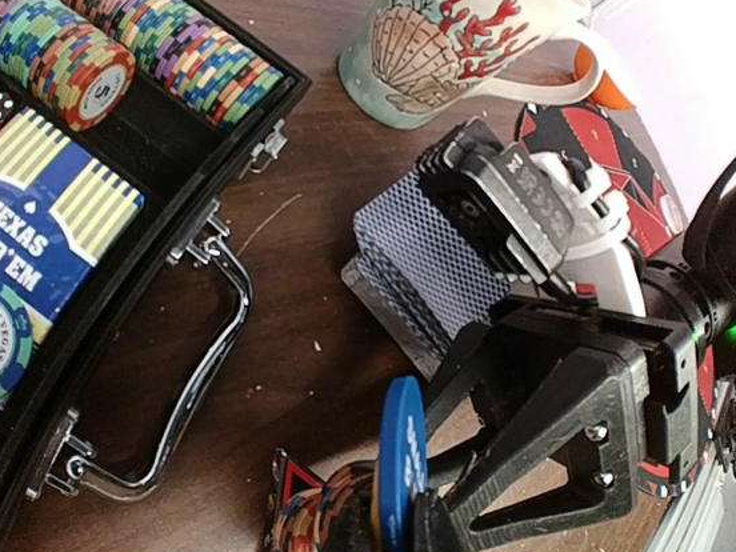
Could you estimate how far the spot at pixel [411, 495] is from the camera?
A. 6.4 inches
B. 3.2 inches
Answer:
B. 3.2 inches
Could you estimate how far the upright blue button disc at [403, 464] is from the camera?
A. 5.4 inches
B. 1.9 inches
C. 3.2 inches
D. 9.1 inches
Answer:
C. 3.2 inches
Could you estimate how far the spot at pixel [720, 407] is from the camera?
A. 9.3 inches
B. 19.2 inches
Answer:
B. 19.2 inches
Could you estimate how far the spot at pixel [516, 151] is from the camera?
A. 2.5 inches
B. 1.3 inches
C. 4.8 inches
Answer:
C. 4.8 inches
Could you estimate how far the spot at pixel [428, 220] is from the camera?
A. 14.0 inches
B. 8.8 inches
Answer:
B. 8.8 inches
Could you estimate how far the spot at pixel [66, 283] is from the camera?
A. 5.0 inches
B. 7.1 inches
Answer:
A. 5.0 inches
